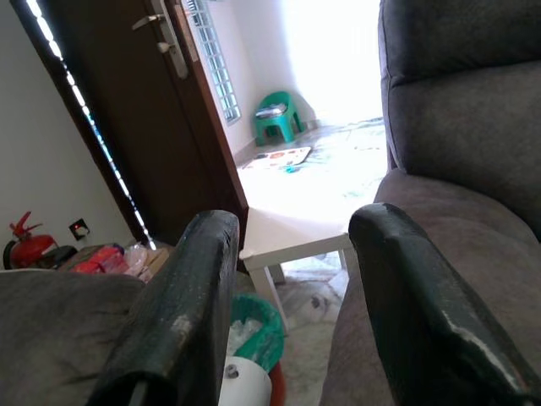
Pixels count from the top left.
* **farther target (the spot at (248, 301), the spot at (467, 216)):** the spot at (248, 301)
* **camera depth of the spot at (452, 22):** 57.0 centimeters
* **the spot at (215, 143) z distance from camera:** 111.8 centimeters
* **nearest pick (the spot at (508, 234), the spot at (232, 234)):** the spot at (232, 234)
* **est. distance the spot at (248, 301) to the spot at (452, 22):** 76.2 centimeters
* **distance from camera to the spot at (102, 260):** 87.2 centimeters
